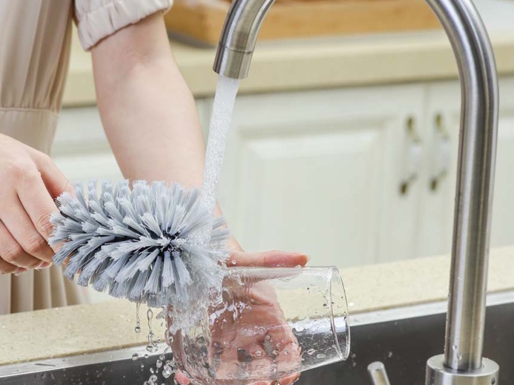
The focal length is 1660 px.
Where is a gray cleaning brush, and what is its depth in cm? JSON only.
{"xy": [139, 242], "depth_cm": 106.9}
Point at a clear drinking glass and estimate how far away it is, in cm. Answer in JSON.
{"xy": [266, 327], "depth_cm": 114.2}
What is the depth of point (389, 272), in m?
1.53
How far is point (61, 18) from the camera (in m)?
1.52
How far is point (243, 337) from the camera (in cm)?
113.8
